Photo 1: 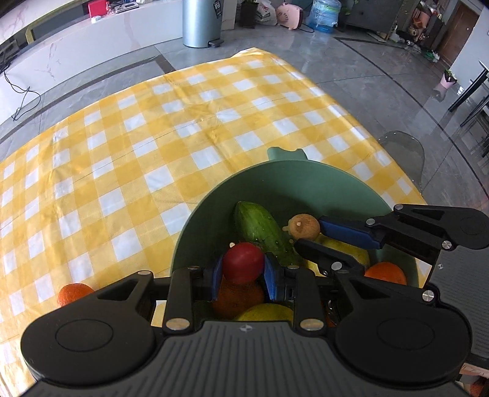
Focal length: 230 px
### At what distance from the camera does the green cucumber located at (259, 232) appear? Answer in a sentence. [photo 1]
The estimated depth of the green cucumber located at (259, 232) from the camera is 18.0 cm.

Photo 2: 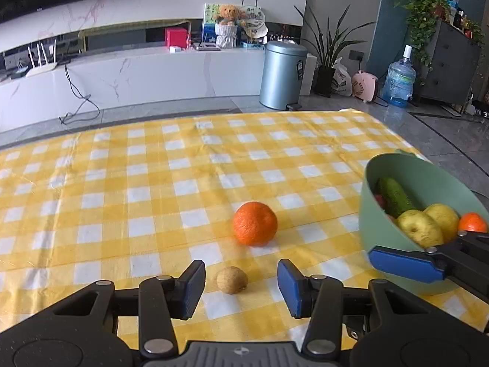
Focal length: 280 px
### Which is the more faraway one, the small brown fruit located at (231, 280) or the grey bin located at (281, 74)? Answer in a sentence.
Of the small brown fruit located at (231, 280) and the grey bin located at (281, 74), the one with the larger depth is the grey bin.

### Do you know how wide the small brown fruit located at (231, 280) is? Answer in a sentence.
Width-wise, the small brown fruit located at (231, 280) comes in at 2.8 cm.

